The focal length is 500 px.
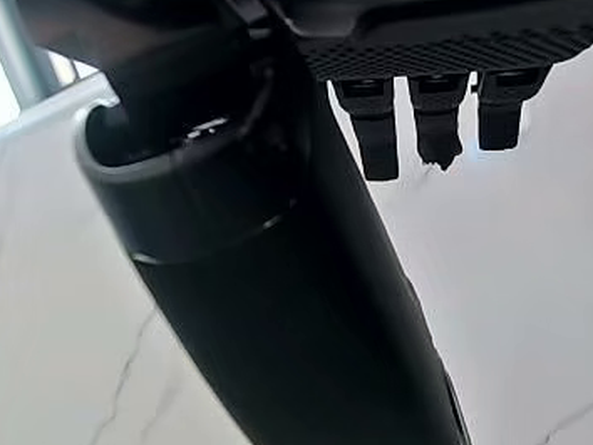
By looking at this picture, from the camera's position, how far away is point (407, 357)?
7.9cm

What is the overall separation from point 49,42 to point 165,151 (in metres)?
0.017

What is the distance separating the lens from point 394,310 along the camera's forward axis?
0.077m

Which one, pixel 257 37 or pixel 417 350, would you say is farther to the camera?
pixel 417 350

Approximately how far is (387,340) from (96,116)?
0.167 ft

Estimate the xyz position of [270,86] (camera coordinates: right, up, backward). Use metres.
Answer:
(-0.003, 0.017, -0.063)

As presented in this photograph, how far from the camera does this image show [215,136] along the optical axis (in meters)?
0.062

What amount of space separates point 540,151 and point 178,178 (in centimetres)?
68.8

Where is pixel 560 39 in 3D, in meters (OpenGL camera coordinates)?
(0.037, 0.026, -0.066)

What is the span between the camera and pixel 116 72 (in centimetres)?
6.4

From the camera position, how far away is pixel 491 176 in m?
0.690

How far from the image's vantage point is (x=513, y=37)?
6.7 cm

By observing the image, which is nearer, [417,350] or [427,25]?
[427,25]

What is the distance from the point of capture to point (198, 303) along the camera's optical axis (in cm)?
7.1

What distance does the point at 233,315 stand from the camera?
0.071 m

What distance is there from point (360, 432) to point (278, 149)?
4.6 centimetres

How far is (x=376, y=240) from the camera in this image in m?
0.076

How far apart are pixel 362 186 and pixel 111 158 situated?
34mm

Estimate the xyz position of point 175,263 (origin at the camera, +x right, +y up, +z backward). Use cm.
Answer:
(-1.5, -0.5, -6.9)
